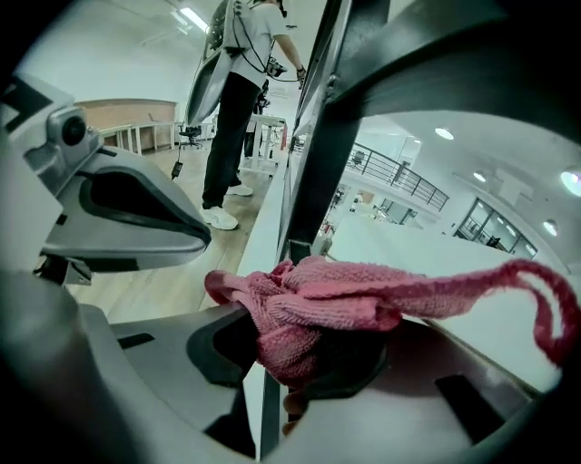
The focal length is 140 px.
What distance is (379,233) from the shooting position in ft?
6.405

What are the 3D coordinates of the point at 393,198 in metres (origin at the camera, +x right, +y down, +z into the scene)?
(3.965, -1.141, 4.339)

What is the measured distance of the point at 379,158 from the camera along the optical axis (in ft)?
13.310

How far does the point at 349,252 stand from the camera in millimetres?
2599

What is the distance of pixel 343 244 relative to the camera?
2.903 m

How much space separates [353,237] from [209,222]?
254.3 centimetres

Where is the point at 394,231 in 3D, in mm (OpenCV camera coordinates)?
(1499, 46, 1645)

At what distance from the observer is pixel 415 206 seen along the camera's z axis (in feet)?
14.462

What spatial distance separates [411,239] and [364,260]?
89.9 cm

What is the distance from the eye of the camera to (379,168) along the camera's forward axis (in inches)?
164.44

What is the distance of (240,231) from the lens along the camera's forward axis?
864mm

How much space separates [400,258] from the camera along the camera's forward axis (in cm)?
143.7
